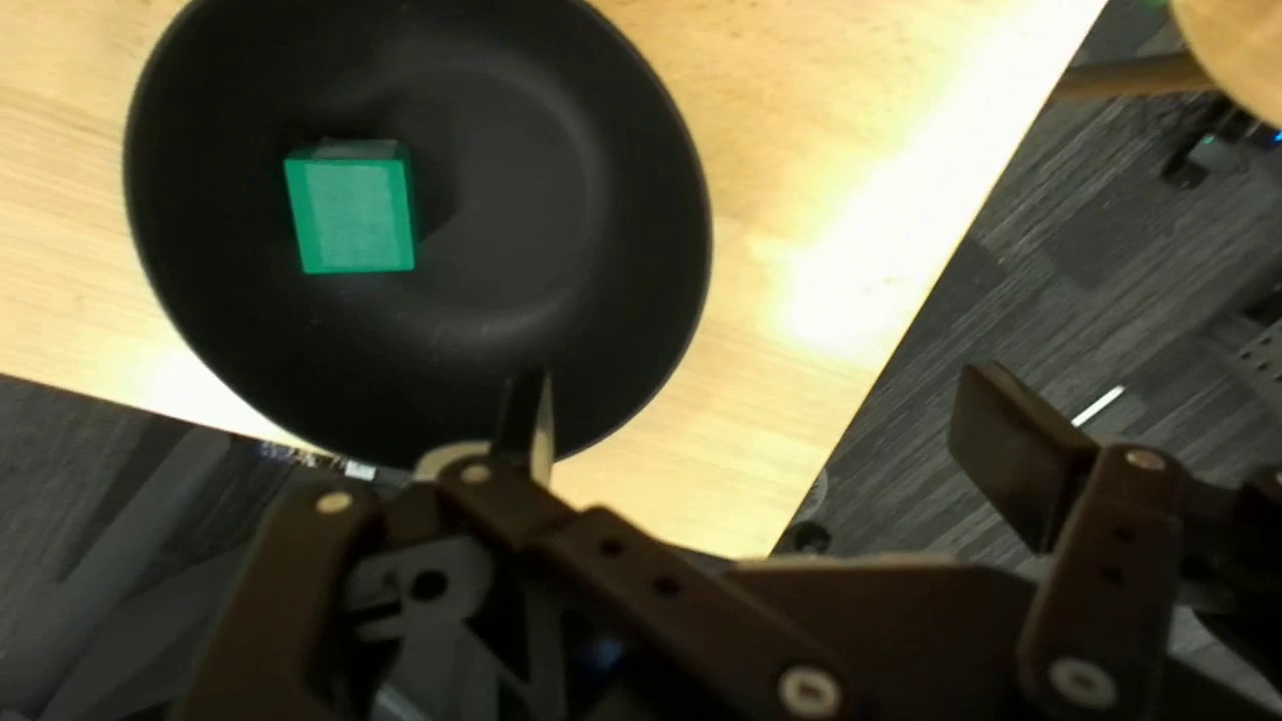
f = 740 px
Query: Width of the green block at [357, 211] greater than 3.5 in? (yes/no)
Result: no
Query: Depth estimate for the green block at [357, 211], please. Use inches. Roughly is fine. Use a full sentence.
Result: The green block at [357, 211] sits 10 in from the camera.
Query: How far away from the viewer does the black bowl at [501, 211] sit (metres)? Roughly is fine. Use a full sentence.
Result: The estimated depth of the black bowl at [501, 211] from the camera is 0.28 m.
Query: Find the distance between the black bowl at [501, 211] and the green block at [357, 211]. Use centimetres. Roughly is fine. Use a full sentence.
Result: Measured point to point, the black bowl at [501, 211] and the green block at [357, 211] are 5 cm apart.
